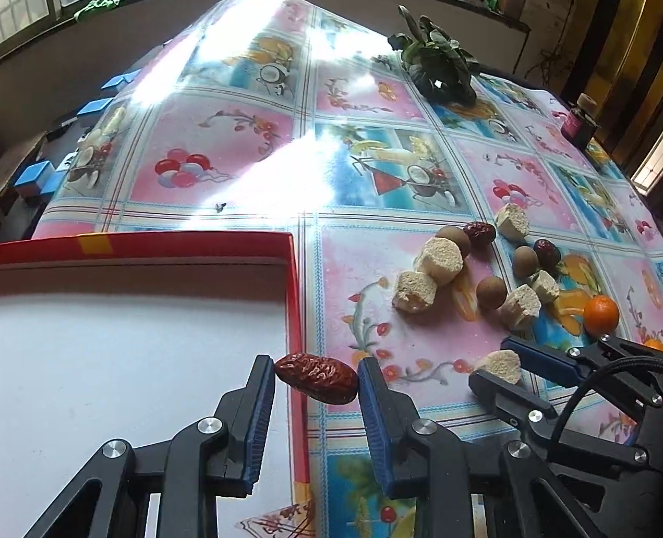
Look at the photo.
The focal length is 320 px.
From the camera's point of view, is point [418, 128] or point [85, 181] farther away? Use a full sentence.
=> From the camera's viewpoint, the farther of point [85, 181] and point [418, 128] is point [418, 128].
What's the distance to point [492, 86] from the camera position, in centimeters? Roughly is fine. Use a full sentence.
=> The range from the camera to point [492, 86] is 47 centimeters.
How far off is point [376, 153] from point [461, 73], in centimeters? Roughly is fine. Use a full sentence.
=> As the crow flies, point [461, 73] to point [376, 153] is 23 centimeters.
Find the distance between point [461, 73] and the camera. Use centimeters. Roughly is fine. Use a full sentence.
=> Measured from the camera, point [461, 73] is 36 centimeters away.
depth from camera for point [346, 43]
Use centimeters. Roughly is fine. Use a full sentence.
=> The z-distance from the camera to point [346, 43] is 39 centimeters.
How far away does point [376, 153] sit from the point where this was shot, in centimeters? Roughly is fine. Use a full sentence.
=> Relative to the camera, point [376, 153] sits at a depth of 28 centimeters.
Compute the depth of point [184, 199] in camera coordinates. Use centimeters. Roughly is fine. Use a full sentence.
=> Relative to the camera, point [184, 199] sits at a depth of 22 centimeters.
distance point [85, 181] and point [418, 128]
Use centimeters. Roughly is fine. Use a full sentence.
=> The distance of point [85, 181] from point [418, 128] is about 33 centimeters.
